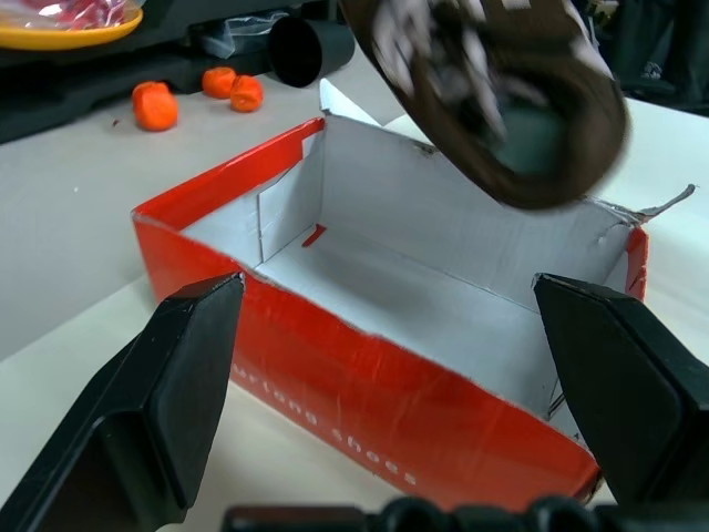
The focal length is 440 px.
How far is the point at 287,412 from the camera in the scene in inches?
7.84

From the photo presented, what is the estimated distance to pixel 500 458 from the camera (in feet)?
0.447

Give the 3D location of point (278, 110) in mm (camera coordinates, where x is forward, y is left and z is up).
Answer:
(486, 86, 176)

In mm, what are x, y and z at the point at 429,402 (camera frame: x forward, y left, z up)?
(144, -24, -45)

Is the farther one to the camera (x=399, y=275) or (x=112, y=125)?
(x=112, y=125)

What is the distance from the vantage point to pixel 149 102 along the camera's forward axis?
1.335ft

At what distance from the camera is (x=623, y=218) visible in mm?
229

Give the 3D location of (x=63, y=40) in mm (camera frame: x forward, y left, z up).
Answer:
(321, 218, 170)

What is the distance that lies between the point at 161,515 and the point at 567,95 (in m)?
0.184

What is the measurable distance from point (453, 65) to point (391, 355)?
12.4 cm

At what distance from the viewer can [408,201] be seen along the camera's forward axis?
28.2 cm

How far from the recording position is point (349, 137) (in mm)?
281

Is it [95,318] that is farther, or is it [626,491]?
[95,318]

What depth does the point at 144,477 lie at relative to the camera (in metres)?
0.063

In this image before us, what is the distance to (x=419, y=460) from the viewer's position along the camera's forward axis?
0.163m

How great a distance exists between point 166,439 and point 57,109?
1.400 feet

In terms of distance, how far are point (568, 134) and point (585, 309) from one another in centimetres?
11.3

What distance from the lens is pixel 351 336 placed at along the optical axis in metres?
0.149

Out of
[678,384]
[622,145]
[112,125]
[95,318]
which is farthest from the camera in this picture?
[112,125]

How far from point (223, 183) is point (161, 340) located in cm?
17.0

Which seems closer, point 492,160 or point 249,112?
point 492,160

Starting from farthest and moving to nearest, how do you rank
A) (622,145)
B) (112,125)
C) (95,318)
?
1. (112,125)
2. (95,318)
3. (622,145)

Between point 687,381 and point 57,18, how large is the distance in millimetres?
457
